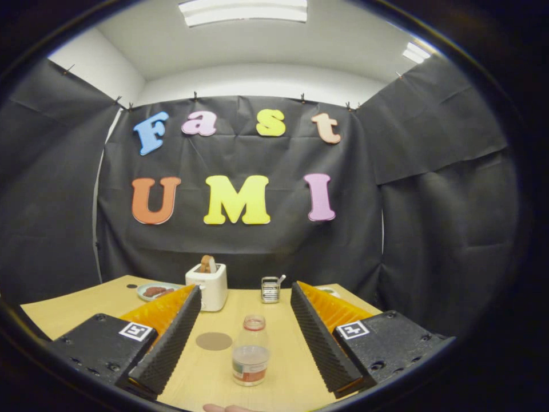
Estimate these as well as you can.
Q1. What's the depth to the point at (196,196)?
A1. 93.9 centimeters

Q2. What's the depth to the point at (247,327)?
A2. 21.6 centimeters

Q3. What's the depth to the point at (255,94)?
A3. 126.3 centimeters

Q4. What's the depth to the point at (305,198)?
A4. 102.2 centimeters

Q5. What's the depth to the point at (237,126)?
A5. 106.7 centimeters

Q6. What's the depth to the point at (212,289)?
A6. 53.5 centimeters

